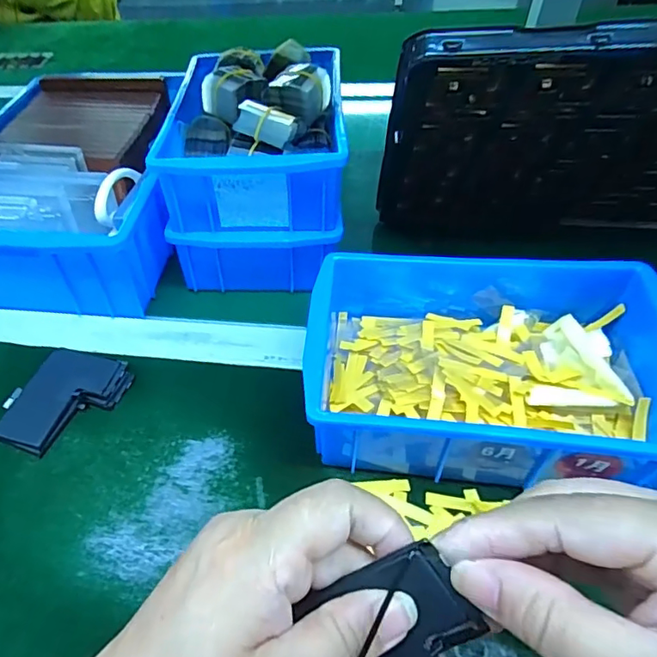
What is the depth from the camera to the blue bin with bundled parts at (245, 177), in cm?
39.2
